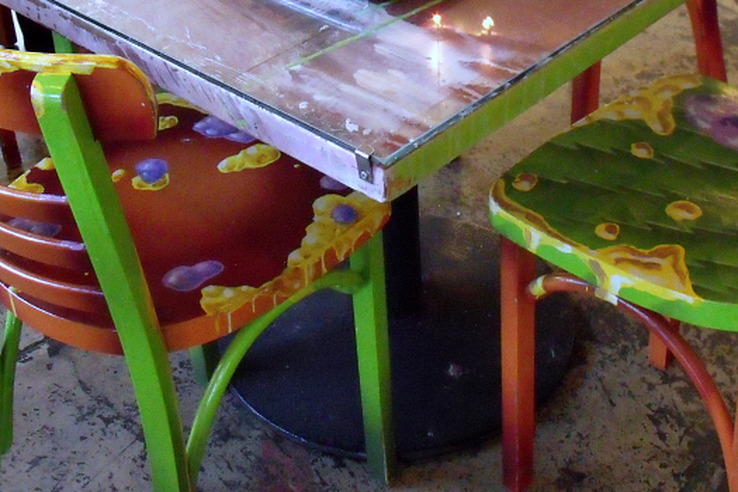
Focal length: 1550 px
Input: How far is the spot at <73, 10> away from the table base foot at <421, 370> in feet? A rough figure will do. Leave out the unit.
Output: 2
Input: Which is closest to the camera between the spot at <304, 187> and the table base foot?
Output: spot at <304, 187>
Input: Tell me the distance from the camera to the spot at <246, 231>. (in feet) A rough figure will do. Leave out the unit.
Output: 5
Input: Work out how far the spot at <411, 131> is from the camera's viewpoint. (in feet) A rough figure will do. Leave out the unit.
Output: 4
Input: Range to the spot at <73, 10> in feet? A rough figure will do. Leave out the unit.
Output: 4
